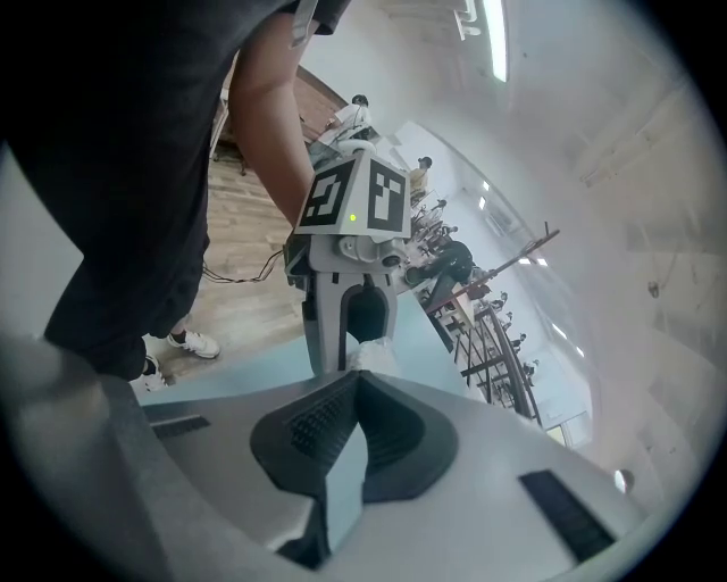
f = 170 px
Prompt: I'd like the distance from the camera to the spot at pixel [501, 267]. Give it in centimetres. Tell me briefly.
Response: Looks like 94 cm.

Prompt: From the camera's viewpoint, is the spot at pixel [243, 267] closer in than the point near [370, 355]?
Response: no

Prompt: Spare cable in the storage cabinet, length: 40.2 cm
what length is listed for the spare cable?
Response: 40.2 cm

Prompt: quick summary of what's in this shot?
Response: A fisheye view over a gripper's jaws shows a person in dark clothes standing beside a second gripper with black-and-white square markers, with more people in the large room behind.

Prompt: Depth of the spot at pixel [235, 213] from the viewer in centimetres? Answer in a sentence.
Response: I'd say 142 cm.

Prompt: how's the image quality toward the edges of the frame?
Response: It's heavily distorted by the fisheye lens and goes black in the corners.

